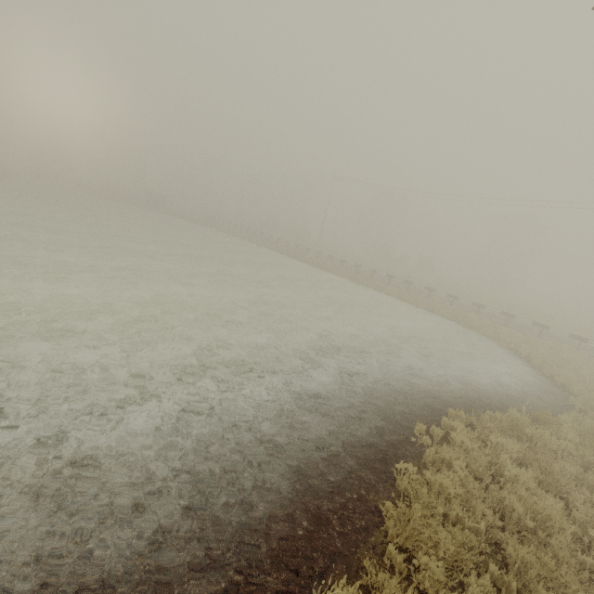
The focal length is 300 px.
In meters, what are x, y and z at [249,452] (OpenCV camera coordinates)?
(-0.92, 2.98, 5.69)

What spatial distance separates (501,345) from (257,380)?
51.9 ft

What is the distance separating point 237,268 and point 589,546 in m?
21.4

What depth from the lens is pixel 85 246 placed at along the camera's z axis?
20.0 m

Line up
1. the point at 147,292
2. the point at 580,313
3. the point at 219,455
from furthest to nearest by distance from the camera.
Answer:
the point at 580,313 → the point at 147,292 → the point at 219,455

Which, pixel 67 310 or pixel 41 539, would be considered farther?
pixel 67 310

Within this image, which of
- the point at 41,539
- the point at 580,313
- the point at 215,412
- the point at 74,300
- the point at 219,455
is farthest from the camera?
the point at 580,313

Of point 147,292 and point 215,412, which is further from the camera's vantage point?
point 147,292

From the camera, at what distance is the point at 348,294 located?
2300 cm

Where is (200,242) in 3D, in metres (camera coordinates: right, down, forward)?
(-10.33, -5.78, 31.64)

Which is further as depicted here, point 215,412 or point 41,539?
point 215,412

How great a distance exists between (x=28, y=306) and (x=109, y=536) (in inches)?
372

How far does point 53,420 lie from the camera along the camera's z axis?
5.52 metres

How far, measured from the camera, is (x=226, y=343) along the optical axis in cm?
1018

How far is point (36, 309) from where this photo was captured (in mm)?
9914

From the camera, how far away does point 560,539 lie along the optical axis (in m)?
4.81

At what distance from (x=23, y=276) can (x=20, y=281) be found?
2.93 ft

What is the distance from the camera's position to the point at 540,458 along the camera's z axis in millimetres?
6535

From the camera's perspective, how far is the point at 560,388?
12641mm

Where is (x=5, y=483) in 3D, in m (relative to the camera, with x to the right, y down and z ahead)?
(-4.18, 2.67, 4.25)

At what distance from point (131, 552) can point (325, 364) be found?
23.4 feet

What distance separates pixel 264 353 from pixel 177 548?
634 centimetres

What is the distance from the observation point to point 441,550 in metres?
4.18
